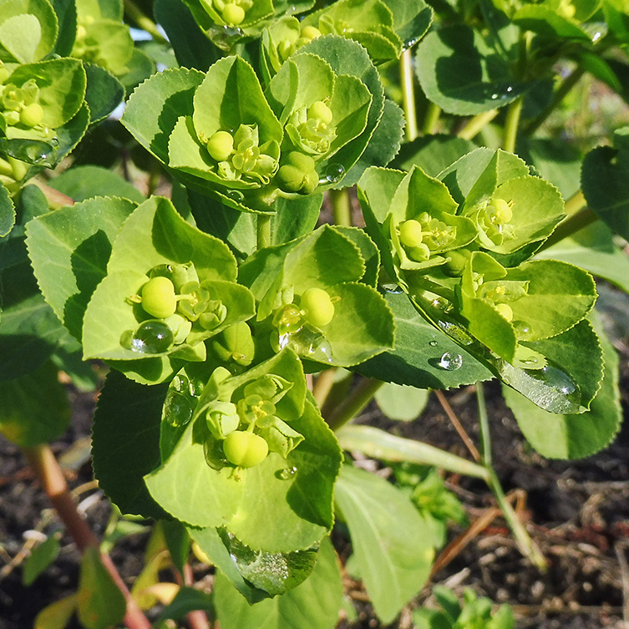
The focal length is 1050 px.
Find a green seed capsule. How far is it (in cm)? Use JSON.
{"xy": [159, 297], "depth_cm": 8.2}
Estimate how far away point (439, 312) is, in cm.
8.9
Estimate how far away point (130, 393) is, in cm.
9.5
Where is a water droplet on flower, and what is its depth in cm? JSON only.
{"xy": [306, 343], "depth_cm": 8.4}
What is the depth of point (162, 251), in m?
0.084
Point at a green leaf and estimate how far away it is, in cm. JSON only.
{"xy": [128, 443], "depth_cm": 9.3}
